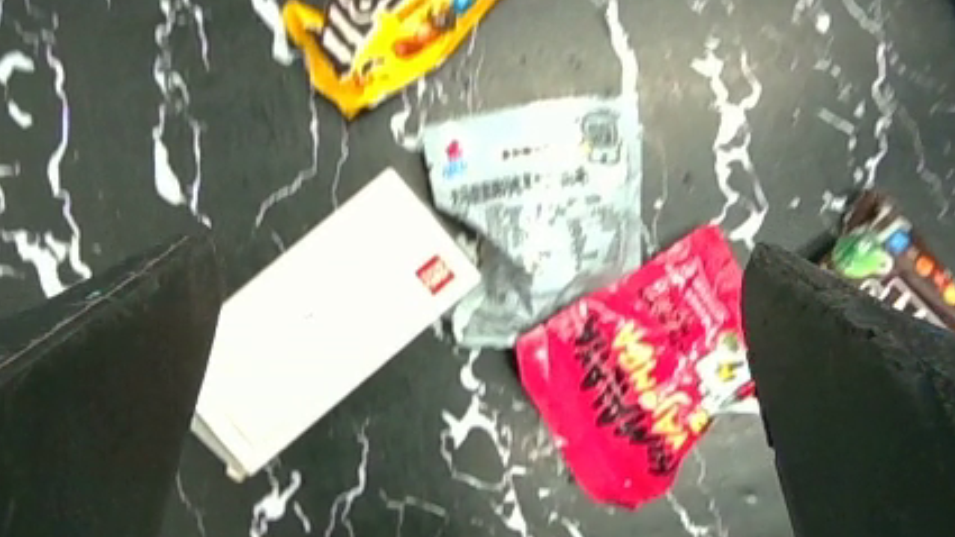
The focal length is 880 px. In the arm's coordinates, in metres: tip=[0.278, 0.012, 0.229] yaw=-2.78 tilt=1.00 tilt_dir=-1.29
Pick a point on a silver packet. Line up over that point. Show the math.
Silver packet: pixel (540, 178)
Spot straight below the gripper: (426, 258)
Error right in the picture ≈ 0.044 m
Error up in the picture ≈ 0.031 m
Picture right, in the arm's axes = (cos(yaw), sin(yaw)) = (cos(-2.78), sin(-2.78)) = (-0.935, -0.354)
Picture up, in the arm's axes = (-sin(yaw), cos(yaw)) = (0.354, -0.935)
Move = error right × picture right + error up × picture up = 0.044 × (-0.935, -0.354) + 0.031 × (0.354, -0.935) = (-0.030, -0.045) m
Target = tip + move = (0.278, 0.012) + (-0.030, -0.045) = (0.248, -0.033) m
Length of the move = √((-0.030)² + (-0.045)²) = 0.054 m
Lined up already (within 0.02 m)? 0.054 ≥ 0.02, so no
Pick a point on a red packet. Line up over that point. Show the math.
Red packet: pixel (634, 367)
Spot straight below the gripper: (426, 258)
Error right in the picture ≈ 0.084 m
Error up in the picture ≈ -0.044 m
Picture right, in the arm's axes = (cos(yaw), sin(yaw)) = (cos(-2.78), sin(-2.78)) = (-0.935, -0.354)
Picture up, in the arm's axes = (-sin(yaw), cos(yaw)) = (0.354, -0.935)
Move = error right × picture right + error up × picture up = 0.084 × (-0.935, -0.354) + (-0.044) × (0.354, -0.935) = (-0.094, 0.011) m
Target = tip + move = (0.278, 0.012) + (-0.094, 0.011) = (0.184, 0.023) m
Length of the move = √((-0.094)² + 0.011²) = 0.095 m
Lined up already (within 0.02 m)? 0.095 ≥ 0.02, so no
